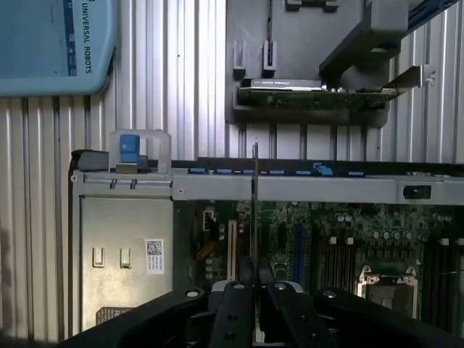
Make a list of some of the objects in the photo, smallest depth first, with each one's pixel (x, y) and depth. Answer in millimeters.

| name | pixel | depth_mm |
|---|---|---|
| green circuit board | [260, 98] | 305 |
| green circuit board | [315, 246] | 353 |

